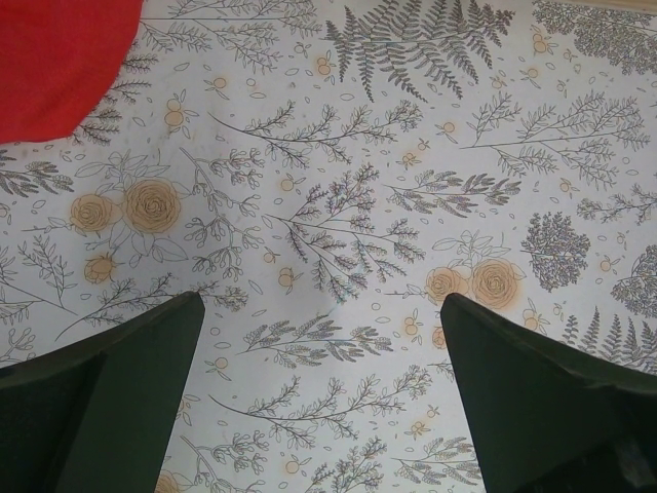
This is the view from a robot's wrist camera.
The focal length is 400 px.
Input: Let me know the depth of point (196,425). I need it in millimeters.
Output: 275mm.
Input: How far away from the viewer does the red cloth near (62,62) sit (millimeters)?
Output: 252mm.
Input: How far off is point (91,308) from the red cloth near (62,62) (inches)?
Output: 6.4in.
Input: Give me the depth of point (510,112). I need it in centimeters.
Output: 31.8cm.
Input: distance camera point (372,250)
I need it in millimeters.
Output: 297mm.
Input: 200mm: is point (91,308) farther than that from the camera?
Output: Yes.
